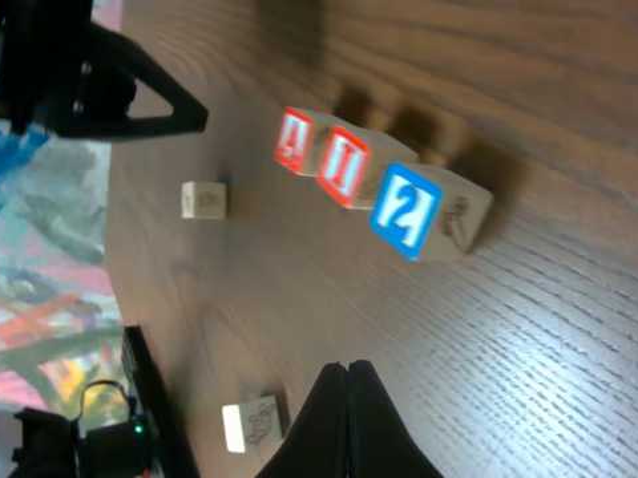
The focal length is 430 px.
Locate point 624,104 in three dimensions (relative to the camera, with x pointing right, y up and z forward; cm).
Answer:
(9.3, 4.1, 12.5)

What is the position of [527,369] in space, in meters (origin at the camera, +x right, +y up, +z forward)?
(0.076, -0.048, 0.152)

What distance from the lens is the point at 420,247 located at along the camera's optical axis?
15.5cm

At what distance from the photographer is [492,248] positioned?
0.537ft

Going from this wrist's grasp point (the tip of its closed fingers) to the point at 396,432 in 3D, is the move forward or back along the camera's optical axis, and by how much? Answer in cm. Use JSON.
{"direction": "back", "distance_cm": 3.3}

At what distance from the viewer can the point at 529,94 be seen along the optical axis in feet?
0.492

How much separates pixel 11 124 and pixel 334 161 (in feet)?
0.579

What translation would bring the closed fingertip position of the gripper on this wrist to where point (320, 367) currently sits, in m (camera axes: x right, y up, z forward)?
(-0.003, -0.043, 0.167)

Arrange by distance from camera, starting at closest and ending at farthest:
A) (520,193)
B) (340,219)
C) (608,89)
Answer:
(608,89) < (520,193) < (340,219)

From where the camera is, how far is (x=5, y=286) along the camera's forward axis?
1.126m

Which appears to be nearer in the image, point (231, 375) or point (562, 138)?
point (562, 138)

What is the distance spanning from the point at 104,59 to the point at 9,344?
4.127 feet

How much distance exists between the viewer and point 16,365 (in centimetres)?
123.7

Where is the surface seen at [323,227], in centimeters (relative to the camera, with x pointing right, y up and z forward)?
(0.3, 0.7, 25.8)

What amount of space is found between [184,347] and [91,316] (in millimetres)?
921

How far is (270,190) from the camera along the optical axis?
312 mm

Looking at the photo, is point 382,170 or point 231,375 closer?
point 382,170

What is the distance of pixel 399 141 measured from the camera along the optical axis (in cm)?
20.2

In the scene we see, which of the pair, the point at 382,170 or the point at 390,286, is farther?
the point at 390,286

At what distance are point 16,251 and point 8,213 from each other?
0.103m

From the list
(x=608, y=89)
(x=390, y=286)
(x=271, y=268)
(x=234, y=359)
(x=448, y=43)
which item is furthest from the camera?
(x=234, y=359)

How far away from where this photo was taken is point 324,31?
25.4cm

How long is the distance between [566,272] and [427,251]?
0.047 metres

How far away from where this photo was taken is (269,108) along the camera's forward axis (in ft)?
1.025

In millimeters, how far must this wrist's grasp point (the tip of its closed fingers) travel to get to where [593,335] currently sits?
92

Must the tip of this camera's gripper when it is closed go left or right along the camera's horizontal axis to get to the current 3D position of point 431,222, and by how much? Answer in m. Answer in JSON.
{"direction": "right", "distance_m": 0.035}

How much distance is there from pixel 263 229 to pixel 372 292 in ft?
0.417
